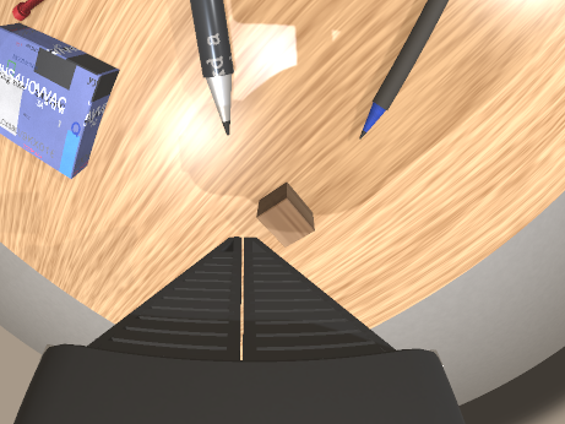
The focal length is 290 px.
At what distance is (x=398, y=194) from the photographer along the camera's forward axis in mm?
185

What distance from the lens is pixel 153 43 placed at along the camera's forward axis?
0.439 feet

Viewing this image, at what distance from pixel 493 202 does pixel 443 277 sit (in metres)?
0.079

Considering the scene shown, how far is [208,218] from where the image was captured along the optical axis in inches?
7.86

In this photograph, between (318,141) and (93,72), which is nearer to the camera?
(93,72)

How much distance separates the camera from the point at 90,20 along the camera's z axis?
0.121 meters

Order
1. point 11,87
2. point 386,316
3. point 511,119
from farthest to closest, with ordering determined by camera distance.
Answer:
point 386,316 > point 511,119 > point 11,87

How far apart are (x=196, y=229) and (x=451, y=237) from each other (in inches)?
7.63

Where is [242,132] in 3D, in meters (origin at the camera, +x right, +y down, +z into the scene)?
(-0.023, -0.046, 0.165)

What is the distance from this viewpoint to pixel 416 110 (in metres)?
0.154

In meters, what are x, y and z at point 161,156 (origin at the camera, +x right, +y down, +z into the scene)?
(-0.076, -0.036, 0.173)

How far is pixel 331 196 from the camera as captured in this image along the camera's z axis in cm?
18.8

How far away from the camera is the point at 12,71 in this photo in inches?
4.40

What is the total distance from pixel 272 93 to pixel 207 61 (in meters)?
0.040

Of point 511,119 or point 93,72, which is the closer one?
point 93,72

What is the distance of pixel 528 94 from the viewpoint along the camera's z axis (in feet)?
0.455

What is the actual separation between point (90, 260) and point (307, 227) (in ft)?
0.665
